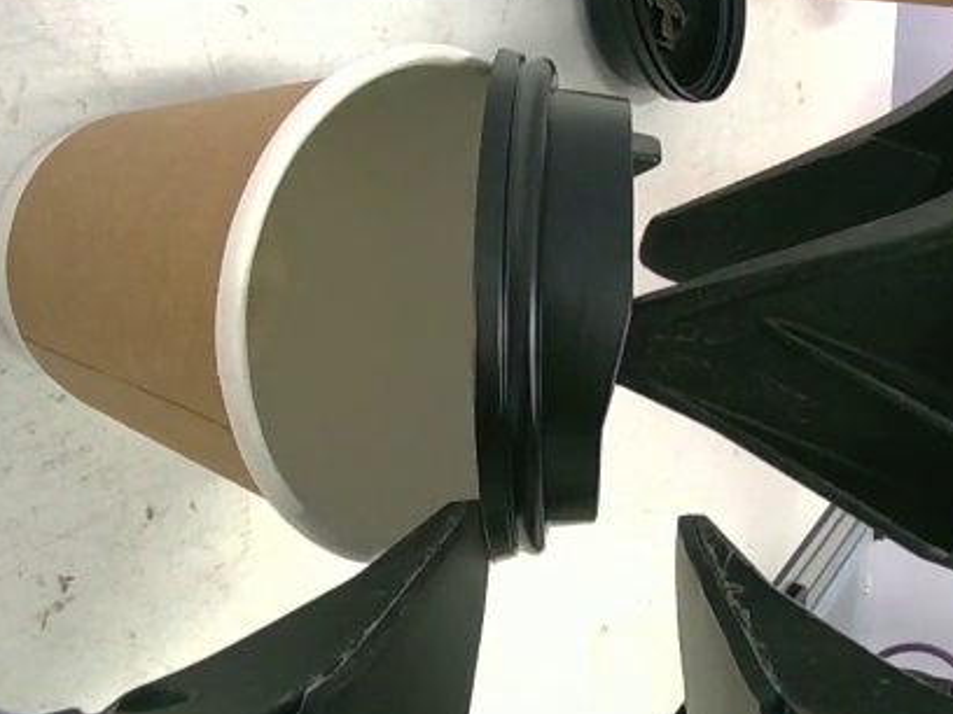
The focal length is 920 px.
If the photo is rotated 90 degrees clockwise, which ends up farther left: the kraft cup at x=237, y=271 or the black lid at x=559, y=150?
The kraft cup
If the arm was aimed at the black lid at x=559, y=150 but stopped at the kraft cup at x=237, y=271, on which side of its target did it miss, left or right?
Left
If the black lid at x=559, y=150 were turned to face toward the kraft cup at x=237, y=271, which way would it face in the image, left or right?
Left
